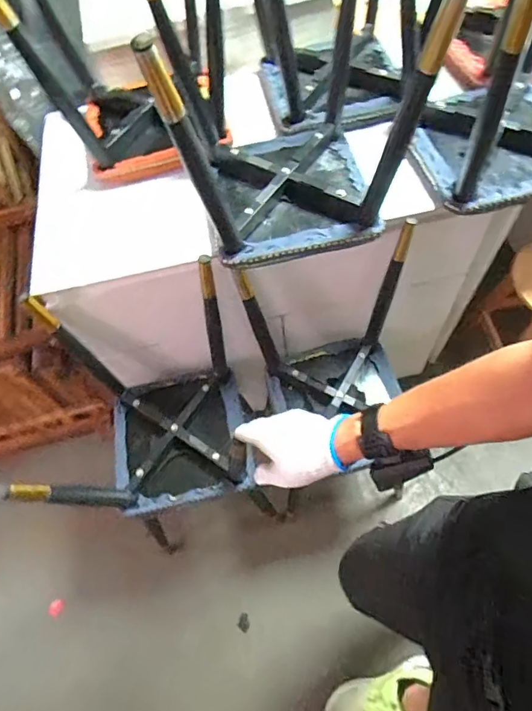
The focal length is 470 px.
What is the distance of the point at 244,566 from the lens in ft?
4.593

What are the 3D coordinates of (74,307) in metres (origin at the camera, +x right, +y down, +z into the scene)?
(-0.374, -0.097, 0.905)

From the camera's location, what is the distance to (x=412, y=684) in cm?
116.1

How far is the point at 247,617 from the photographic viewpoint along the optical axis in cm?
135.3

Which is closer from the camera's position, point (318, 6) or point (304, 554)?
point (318, 6)

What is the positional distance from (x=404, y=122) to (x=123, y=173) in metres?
0.573

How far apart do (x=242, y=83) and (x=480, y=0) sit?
2.143 feet

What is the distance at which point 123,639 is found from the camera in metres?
1.350

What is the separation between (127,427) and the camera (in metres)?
1.112

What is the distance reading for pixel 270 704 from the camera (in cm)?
129.3

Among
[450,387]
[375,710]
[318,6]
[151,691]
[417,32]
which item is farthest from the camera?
[151,691]

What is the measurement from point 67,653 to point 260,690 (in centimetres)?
53.6

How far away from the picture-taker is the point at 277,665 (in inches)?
51.74

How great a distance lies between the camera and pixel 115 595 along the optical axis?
1.378 meters

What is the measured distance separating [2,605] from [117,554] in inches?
14.79

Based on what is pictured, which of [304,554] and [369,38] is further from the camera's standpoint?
[304,554]

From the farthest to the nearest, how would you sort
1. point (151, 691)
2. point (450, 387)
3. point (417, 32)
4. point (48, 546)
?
1. point (48, 546)
2. point (151, 691)
3. point (417, 32)
4. point (450, 387)

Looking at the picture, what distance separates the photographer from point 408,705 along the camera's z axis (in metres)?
1.139

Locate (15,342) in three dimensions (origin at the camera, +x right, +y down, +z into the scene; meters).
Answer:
(-0.584, -0.034, 1.092)

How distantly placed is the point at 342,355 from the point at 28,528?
1070 mm

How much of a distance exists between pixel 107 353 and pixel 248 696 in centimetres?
94.8

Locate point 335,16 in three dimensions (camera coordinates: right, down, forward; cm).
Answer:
(16.1, -78.5, 100.7)

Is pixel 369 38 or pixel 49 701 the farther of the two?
pixel 49 701
